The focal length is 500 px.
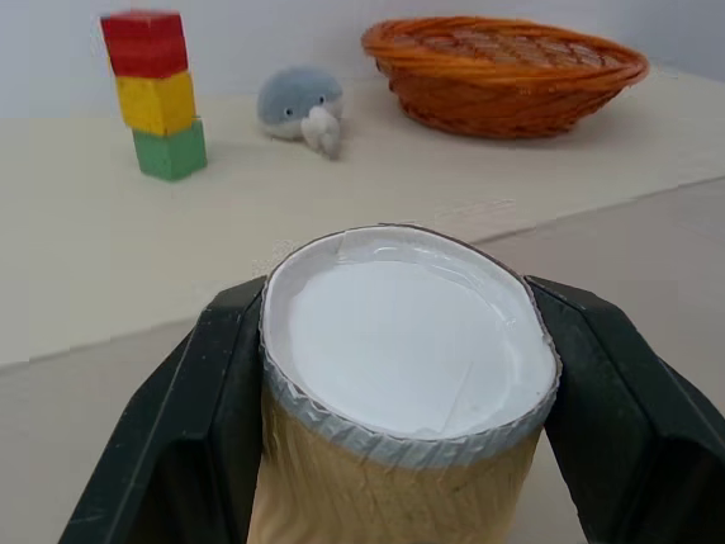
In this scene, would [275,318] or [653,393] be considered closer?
[653,393]

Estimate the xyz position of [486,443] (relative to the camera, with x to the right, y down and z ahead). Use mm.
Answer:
(17, 24, 70)

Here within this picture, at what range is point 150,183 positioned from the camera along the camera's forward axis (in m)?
0.385

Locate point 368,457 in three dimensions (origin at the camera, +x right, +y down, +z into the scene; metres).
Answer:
(0.001, 0.026, 0.070)

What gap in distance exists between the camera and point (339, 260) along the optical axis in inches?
3.94

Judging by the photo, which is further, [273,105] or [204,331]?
[273,105]

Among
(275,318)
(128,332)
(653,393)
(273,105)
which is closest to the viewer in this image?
(653,393)

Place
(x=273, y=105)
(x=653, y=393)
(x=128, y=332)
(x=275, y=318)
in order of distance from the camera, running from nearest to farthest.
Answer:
(x=653, y=393) → (x=275, y=318) → (x=128, y=332) → (x=273, y=105)

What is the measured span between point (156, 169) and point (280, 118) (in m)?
0.117

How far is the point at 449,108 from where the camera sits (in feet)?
1.487

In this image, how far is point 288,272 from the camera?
93mm

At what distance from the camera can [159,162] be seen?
38.2 cm

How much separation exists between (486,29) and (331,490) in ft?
2.143

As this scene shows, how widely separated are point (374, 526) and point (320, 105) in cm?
40.2

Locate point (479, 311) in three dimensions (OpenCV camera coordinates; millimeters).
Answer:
(21, 7, 91)

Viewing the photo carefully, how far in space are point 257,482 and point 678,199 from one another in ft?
1.321

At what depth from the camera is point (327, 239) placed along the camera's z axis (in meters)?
0.101

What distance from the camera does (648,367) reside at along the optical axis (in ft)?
0.221

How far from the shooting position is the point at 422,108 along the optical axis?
0.476 meters

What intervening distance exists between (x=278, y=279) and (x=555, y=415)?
0.052 m

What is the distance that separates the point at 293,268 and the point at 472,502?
0.050 metres

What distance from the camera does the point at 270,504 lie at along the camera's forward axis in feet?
0.279
